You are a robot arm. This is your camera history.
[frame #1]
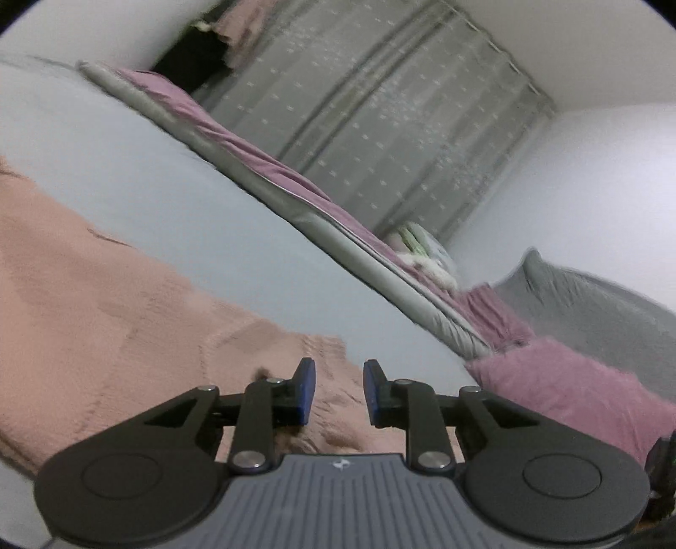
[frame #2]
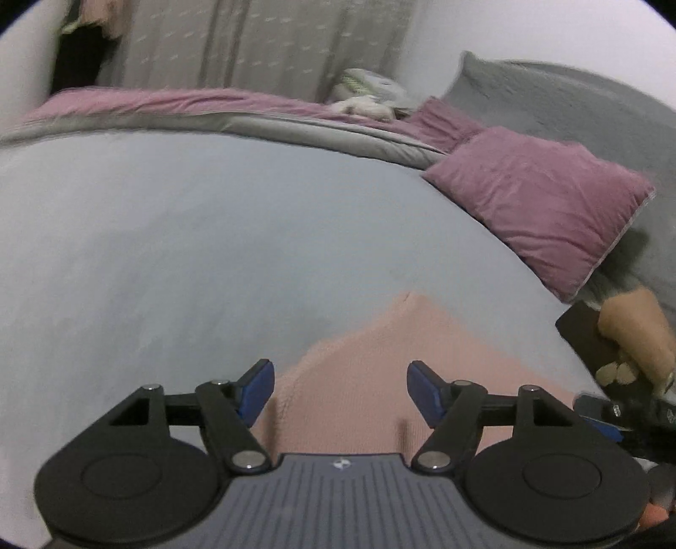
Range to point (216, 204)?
0.49 m

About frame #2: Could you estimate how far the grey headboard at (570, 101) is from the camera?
0.77 m

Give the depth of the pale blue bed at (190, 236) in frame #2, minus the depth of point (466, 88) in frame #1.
-1.65 m

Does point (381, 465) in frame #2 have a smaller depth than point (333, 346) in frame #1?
yes

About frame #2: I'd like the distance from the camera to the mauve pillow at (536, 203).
0.65 m

